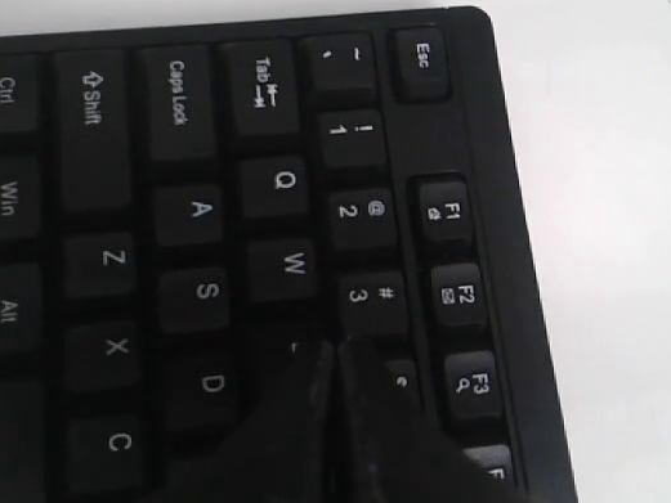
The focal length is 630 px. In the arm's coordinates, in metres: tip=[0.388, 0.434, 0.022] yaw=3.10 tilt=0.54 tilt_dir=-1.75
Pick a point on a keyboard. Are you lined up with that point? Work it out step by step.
Keyboard: pixel (156, 207)
Spot straight below the gripper: (327, 413)
Gap right in the image ≈ -0.038 m
Gap up in the image ≈ 0.042 m
Image right, in the arm's axes = (cos(yaw), sin(yaw)) = (cos(3.10), sin(3.10)) = (-0.999, 0.042)
Image up, in the arm's axes = (-sin(yaw), cos(yaw)) = (-0.042, -0.999)
Move = gap right × image right + gap up × image up = -0.038 × (-0.999, 0.042) + 0.042 × (-0.042, -0.999) = (0.036, -0.044) m
Target = tip + move = (0.388, 0.434) + (0.036, -0.044) = (0.424, 0.390) m
Length of the move = √(0.036² + (-0.044)²) = 0.057 m
Lined up (within 0.02 m)? 0.057 ≥ 0.02, so no
